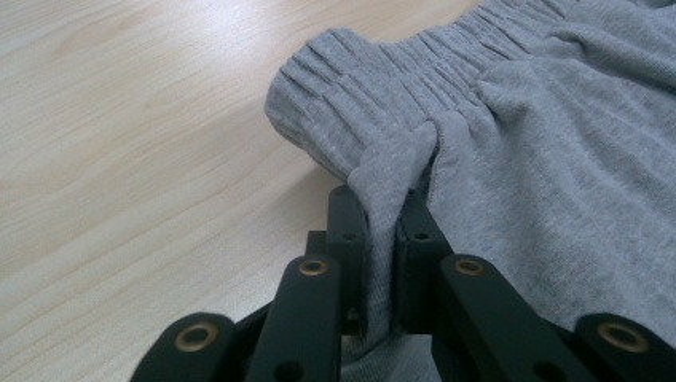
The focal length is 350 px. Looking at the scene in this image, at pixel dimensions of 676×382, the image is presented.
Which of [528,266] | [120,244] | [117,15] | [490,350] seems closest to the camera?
[490,350]

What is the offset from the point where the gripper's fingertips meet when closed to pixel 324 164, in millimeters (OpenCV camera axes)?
(-15, -17, 15)

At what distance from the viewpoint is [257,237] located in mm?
144

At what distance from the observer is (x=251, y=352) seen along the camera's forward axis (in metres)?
0.063

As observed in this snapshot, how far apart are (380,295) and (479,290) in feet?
0.096

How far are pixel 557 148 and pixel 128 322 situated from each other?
182 millimetres

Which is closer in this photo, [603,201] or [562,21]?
[603,201]

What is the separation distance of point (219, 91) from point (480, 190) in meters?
0.135

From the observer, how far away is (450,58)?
0.172 meters

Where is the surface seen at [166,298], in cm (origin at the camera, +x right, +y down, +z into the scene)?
(-6.5, 4.1, 13.0)

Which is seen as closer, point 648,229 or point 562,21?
point 648,229

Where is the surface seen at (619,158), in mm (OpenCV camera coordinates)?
(122, -14, 150)

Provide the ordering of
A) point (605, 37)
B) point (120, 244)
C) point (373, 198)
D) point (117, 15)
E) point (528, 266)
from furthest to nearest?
point (117, 15)
point (605, 37)
point (120, 244)
point (528, 266)
point (373, 198)

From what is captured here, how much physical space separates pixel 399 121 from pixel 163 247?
0.106 m

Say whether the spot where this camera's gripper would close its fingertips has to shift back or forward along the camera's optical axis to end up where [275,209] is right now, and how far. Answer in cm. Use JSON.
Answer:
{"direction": "forward", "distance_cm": 3.7}

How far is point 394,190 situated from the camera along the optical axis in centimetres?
9.6

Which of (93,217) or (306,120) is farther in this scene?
(93,217)

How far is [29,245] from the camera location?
13.7 cm

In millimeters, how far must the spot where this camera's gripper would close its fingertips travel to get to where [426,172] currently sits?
32

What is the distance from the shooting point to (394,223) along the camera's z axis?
90 mm

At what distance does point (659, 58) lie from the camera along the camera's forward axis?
0.176 meters

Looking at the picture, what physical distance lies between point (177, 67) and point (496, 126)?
165 mm

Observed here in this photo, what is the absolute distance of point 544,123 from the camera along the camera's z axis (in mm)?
153

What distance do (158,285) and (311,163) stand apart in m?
0.081

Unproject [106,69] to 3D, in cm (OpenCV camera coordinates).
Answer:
(-12.2, -6.4, 18.1)

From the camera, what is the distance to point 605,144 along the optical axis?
155mm

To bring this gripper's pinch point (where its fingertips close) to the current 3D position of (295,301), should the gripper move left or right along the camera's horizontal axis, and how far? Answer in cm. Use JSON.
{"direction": "left", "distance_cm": 1.7}
